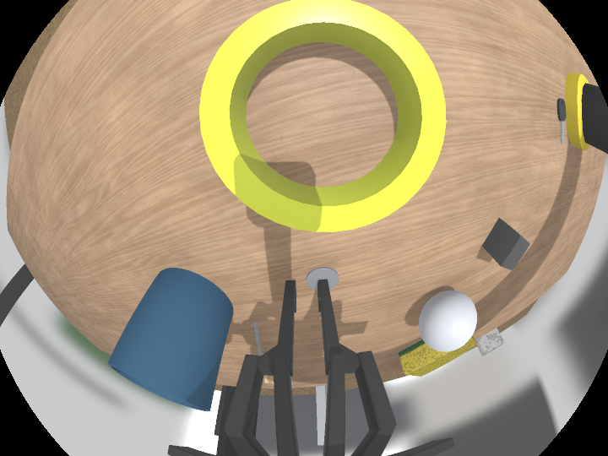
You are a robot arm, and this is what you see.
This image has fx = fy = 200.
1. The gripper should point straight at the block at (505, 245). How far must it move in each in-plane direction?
15.6 centimeters to the right / 4.4 centimeters up
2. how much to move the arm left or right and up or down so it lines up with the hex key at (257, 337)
4.8 centimeters to the left / 7.8 centimeters down
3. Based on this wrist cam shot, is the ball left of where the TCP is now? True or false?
false
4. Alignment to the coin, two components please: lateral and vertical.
1.0 centimeters to the right / 1.1 centimeters up
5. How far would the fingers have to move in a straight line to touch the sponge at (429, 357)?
roughly 20.0 centimeters
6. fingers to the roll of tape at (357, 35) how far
roughly 14.9 centimeters
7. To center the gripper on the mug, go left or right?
left
